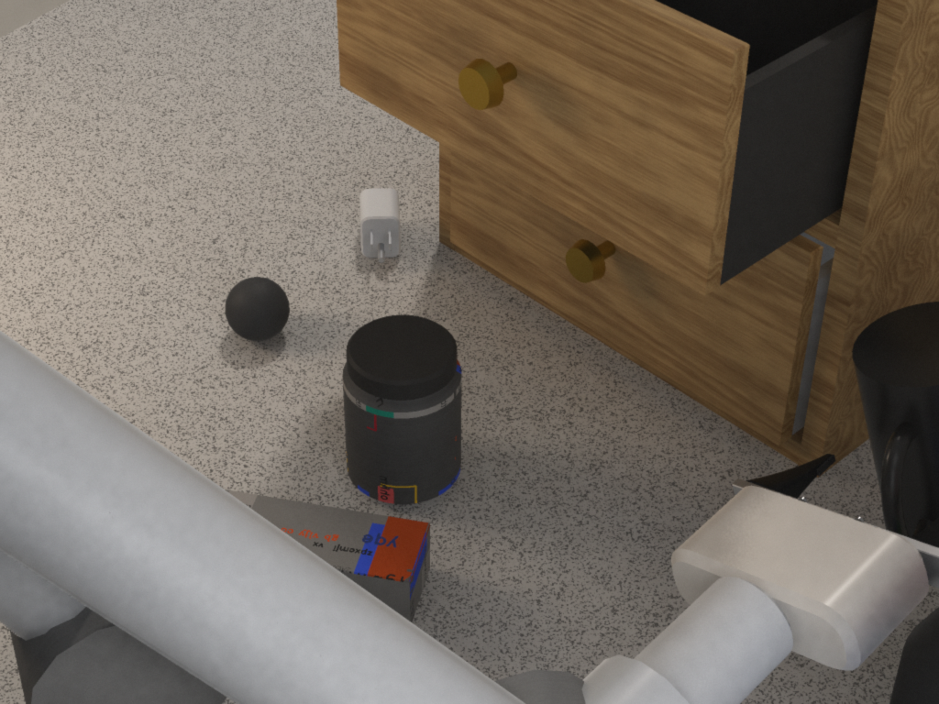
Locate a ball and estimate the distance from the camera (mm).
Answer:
[257, 309], 1146 mm

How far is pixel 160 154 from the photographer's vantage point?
135.1cm

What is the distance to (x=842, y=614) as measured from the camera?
0.79 meters

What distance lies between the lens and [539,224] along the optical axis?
1.15 meters

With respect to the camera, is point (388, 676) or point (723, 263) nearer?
point (388, 676)

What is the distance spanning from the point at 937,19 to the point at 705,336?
0.26m

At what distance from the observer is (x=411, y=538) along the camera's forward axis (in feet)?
3.22

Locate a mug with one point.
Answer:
(902, 412)

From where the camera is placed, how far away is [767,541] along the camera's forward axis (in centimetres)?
84.1

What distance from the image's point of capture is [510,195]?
1.16 meters

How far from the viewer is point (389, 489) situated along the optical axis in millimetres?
1041

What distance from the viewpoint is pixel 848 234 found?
969 millimetres

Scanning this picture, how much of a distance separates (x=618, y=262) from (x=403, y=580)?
0.27 metres

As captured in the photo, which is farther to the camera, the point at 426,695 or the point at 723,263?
the point at 723,263

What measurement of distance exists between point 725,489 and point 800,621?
263 mm

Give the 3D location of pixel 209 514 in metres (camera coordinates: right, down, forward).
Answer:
(-0.096, 0.060, 0.649)

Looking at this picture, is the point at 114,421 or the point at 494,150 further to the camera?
the point at 494,150

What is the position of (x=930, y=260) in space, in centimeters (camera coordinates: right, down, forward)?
(27.3, -5.4, 104.2)

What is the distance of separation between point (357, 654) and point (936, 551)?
0.30 m
